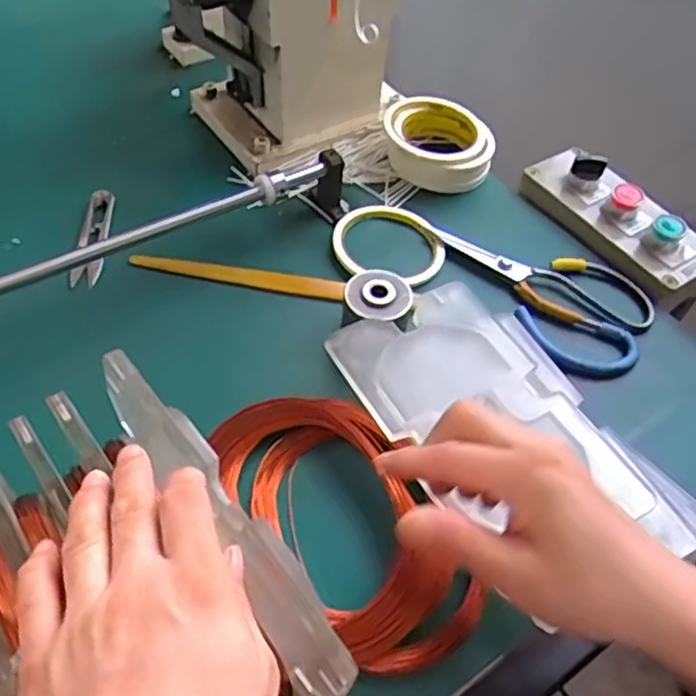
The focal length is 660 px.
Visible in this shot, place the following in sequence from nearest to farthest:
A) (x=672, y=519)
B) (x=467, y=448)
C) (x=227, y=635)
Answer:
(x=227, y=635), (x=467, y=448), (x=672, y=519)

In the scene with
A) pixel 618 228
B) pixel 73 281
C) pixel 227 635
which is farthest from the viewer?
pixel 618 228

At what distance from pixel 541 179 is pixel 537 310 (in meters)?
0.150

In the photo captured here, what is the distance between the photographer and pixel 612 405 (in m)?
0.493

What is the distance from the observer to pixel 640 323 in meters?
0.529

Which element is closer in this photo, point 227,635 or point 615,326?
point 227,635

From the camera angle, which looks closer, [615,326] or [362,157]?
[615,326]

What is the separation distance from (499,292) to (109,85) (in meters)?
0.460

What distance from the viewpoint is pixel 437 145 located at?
66.3cm

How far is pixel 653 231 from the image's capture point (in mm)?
559

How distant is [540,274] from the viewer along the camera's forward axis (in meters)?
0.545

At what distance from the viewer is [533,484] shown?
26.1 cm

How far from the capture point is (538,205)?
24.22 inches

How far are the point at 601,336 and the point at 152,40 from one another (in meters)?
0.578

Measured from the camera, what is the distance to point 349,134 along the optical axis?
2.065 feet

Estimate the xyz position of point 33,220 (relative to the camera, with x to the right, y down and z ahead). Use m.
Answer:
(-0.264, -0.107, 0.557)

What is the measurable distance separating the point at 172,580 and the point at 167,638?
0.020m

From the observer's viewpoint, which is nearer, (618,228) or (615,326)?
(615,326)

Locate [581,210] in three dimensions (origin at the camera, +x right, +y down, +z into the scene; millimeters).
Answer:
(210, -124, 599)

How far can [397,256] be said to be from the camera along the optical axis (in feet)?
1.845

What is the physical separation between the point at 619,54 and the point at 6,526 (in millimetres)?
1142

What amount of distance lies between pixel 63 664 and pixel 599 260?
505 millimetres

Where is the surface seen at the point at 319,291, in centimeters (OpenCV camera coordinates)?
(-2.2, -4.2, 50.2)
